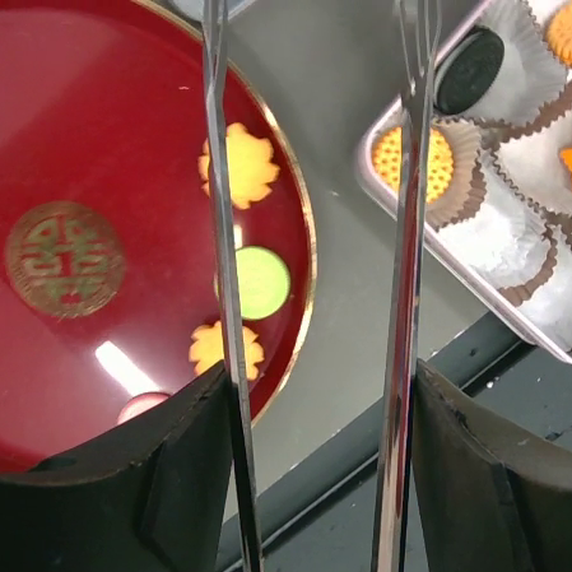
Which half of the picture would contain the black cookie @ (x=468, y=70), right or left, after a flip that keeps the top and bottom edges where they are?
left
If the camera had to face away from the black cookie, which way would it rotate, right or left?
left
